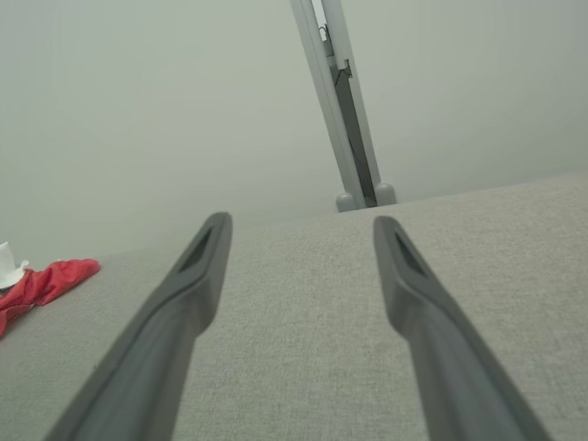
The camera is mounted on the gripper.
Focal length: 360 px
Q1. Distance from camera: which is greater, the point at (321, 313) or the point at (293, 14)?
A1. point at (293, 14)

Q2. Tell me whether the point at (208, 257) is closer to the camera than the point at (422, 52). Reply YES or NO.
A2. YES

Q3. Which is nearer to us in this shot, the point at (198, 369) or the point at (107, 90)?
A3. point at (198, 369)

